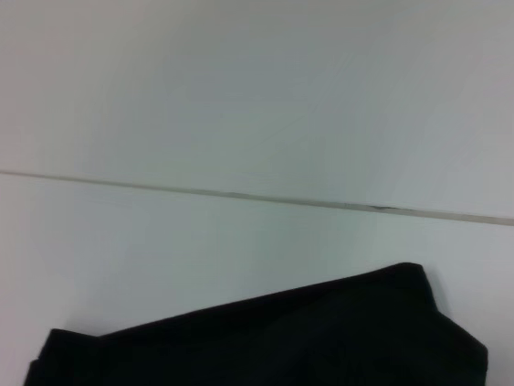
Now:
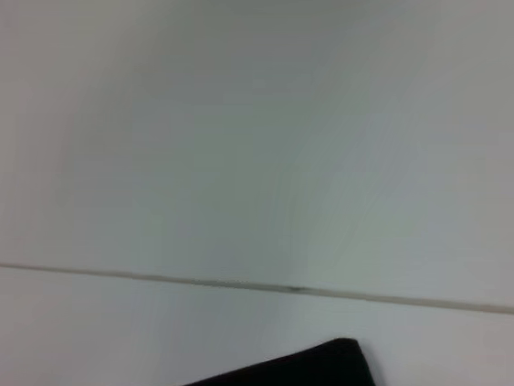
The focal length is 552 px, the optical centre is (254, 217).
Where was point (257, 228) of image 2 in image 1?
[339, 149]
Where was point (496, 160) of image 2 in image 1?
out of view
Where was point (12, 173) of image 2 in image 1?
[97, 96]
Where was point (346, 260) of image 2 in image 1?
[432, 181]
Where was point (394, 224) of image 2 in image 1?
[486, 145]
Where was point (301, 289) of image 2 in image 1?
[384, 209]
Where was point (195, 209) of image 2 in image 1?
[276, 130]
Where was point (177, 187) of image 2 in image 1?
[257, 109]
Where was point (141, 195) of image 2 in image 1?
[222, 117]
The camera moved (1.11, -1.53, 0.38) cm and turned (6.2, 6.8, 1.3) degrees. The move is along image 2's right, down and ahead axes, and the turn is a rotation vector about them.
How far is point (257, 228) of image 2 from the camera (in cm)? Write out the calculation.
In image 1: (339, 149)
Lens distortion: small
With the camera's turn undone = (339, 149) rotated by (-6.2, -6.8, -1.3) degrees = (272, 208)
Disparity in y = 208 - 228 = -20 px
Pixels from centre = 208 - 217 = -9 px
Depth = (focal length · move down - pixels from centre · move ahead) / disparity = (552 · (-1.53) - (-9) · 0.38) / (-20) = (-844.56 - (-3.42)) / (-20) = -841.14 / (-20) = 42.1 cm
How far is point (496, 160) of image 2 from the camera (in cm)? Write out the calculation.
In image 1: out of view, so can't triangulate
Depth ≈ 41.4 cm
